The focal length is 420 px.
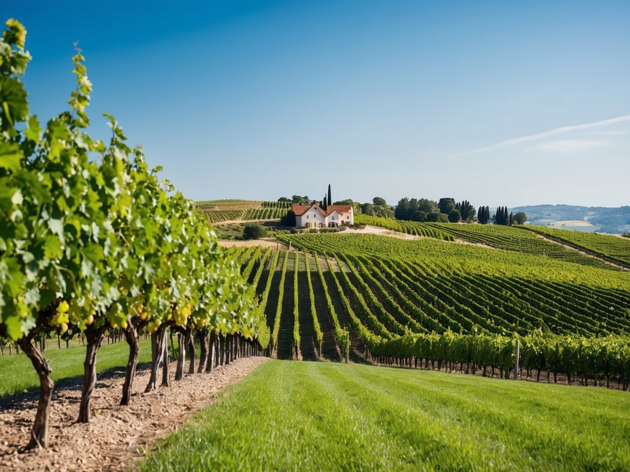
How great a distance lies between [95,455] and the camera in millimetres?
4759

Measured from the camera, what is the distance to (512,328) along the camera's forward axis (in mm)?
37344

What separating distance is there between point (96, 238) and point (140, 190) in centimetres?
237

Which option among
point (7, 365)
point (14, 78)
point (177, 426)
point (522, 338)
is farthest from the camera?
point (522, 338)

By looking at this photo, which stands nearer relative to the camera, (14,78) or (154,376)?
(14,78)

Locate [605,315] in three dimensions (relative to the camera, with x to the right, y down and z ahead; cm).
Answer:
(2768, 763, 4196)

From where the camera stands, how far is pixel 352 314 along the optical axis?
41.4 meters

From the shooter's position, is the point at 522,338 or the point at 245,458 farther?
the point at 522,338

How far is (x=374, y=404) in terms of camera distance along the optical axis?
7629 millimetres

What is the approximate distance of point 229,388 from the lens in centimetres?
1060

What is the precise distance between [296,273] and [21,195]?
53.0m

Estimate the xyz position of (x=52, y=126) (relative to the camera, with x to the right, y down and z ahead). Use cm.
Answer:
(-256, -107, 390)

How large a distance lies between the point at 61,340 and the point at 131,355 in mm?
44648

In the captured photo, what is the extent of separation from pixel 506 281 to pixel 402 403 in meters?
48.9

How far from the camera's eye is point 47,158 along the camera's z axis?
419 cm

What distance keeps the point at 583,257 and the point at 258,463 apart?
9442 centimetres

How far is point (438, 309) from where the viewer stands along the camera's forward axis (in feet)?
143

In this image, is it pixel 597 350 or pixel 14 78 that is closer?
pixel 14 78

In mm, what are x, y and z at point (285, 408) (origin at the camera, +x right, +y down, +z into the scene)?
(-500, 2837, 6844)

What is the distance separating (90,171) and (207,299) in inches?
237

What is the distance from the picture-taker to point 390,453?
4466 mm

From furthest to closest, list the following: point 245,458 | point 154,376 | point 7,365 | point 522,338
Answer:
point 522,338
point 7,365
point 154,376
point 245,458

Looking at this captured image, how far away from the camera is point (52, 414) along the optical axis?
6.54 metres
